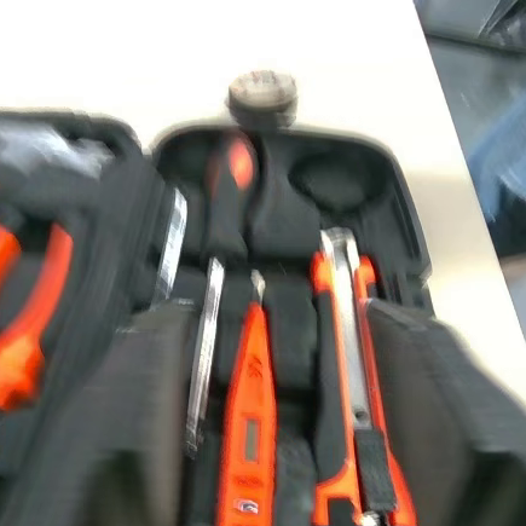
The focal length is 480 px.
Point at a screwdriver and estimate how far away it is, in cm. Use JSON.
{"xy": [244, 507], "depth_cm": 16.2}
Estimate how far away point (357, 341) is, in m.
0.204
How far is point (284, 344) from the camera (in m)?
0.201
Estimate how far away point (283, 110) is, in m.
0.329
